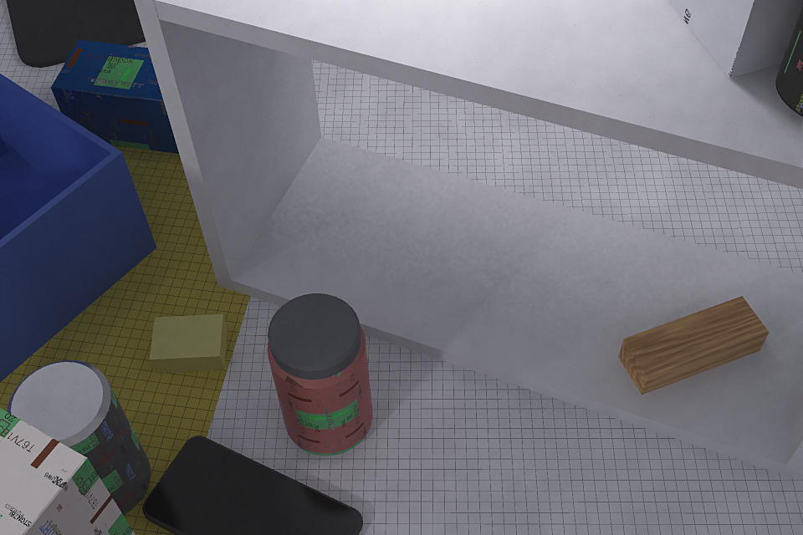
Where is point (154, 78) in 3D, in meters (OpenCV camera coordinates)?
(-0.222, -0.170, 0.890)

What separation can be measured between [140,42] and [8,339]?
1.268 ft

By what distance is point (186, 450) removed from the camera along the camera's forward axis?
2.409 ft

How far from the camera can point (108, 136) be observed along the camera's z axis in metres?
0.927

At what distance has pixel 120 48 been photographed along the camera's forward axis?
91.5cm

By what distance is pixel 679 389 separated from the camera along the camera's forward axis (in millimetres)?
748

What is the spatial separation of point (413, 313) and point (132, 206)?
24.5 centimetres

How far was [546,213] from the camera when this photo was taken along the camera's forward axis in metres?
0.854

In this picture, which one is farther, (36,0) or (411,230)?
(36,0)

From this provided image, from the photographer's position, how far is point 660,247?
0.829 meters

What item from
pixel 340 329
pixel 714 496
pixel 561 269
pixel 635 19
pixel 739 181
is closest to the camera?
pixel 635 19

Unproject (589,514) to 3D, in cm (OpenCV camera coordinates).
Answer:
(13.4, 17.6, 70.6)

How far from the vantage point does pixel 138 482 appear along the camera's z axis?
0.702m

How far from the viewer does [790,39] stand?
0.508 metres

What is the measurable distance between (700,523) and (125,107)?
1.949 feet

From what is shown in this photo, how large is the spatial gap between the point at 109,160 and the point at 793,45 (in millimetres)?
496

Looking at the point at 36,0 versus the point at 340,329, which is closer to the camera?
the point at 340,329
